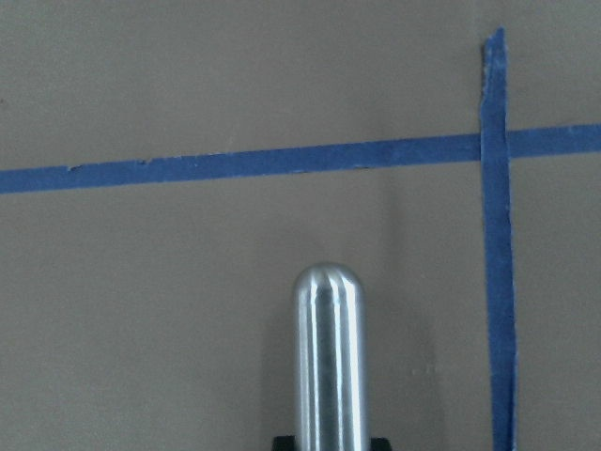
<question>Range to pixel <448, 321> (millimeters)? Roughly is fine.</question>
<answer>164 mm</answer>
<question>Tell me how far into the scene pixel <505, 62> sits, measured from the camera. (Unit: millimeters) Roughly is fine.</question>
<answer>157 mm</answer>
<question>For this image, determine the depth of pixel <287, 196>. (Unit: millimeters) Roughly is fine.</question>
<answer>170 mm</answer>
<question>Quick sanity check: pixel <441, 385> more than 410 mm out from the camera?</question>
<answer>no</answer>
